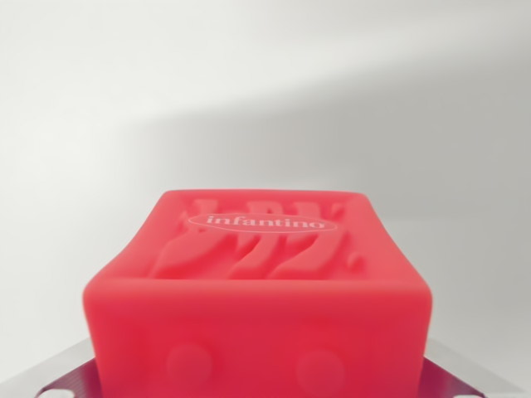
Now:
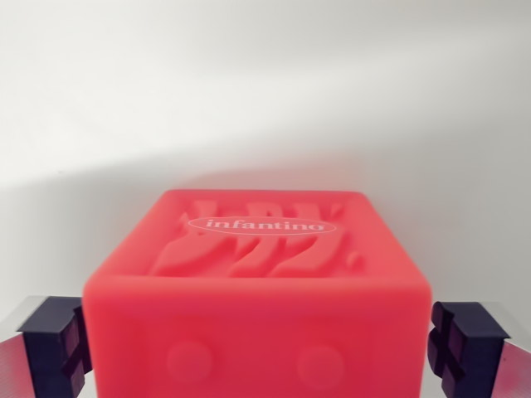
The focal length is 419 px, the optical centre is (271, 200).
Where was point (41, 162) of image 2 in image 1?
[136, 123]
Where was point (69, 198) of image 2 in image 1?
[151, 144]
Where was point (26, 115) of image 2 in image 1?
[128, 95]
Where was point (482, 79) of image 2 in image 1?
[389, 73]
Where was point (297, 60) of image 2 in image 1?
[284, 63]
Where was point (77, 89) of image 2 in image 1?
[159, 80]
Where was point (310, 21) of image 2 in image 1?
[291, 41]
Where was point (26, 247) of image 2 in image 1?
[124, 174]
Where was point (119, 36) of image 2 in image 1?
[184, 49]
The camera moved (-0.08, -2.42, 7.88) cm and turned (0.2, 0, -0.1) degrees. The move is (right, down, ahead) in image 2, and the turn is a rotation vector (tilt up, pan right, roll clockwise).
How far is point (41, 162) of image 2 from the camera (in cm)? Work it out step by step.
Same point in image 1: (136, 123)
Lens distortion: small
Corrected for the turn = (136, 123) rotated by (-0.2, 0, 0.1) degrees = (136, 124)
Shift in x = 136 − 41 = 95 px
Pixels from centre = 136 − 271 = -135 px
Depth = (focal length × move right − pixels from centre × move ahead) / shift = (419 × (-0.08) − (-135) × 7.88) / 95 = (-33.52 − (-1063.8)) / 95 = 1030.28 / 95 = 10.8 cm
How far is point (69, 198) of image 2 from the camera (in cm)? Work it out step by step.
Same point in image 1: (151, 144)
Lens distortion: small
Corrected for the turn = (151, 144) rotated by (-0.2, 0, 0.1) degrees = (151, 145)
Shift in x = 151 − 69 = 82 px
Pixels from centre = 151 − 271 = -120 px
Depth = (focal length × move right − pixels from centre × move ahead) / shift = (419 × (-0.08) − (-120) × 7.88) / 82 = (-33.52 − (-945.6)) / 82 = 912.08 / 82 = 11.1 cm
